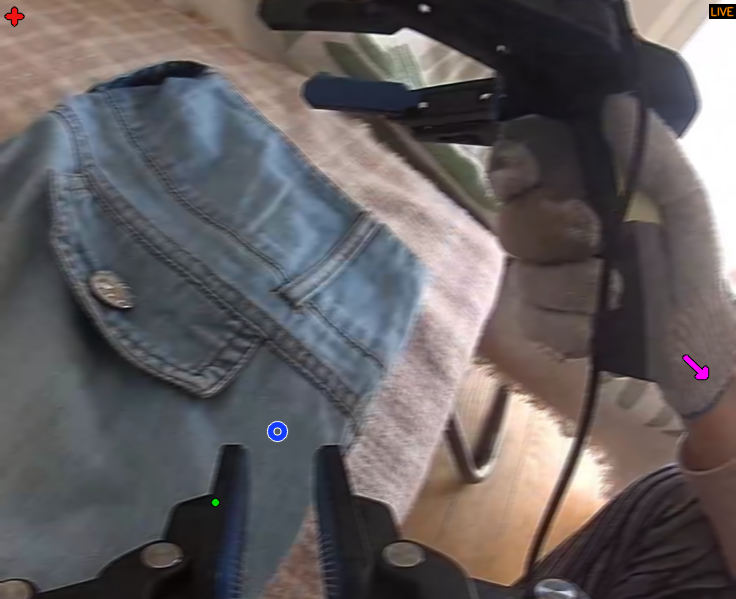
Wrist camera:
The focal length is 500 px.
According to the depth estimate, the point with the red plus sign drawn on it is 29 cm from the camera.
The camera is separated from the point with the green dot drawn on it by 9 cm.
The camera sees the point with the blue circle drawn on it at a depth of 18 cm.
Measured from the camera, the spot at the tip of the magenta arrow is 16 cm away.
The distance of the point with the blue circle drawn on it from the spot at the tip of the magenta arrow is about 17 cm.
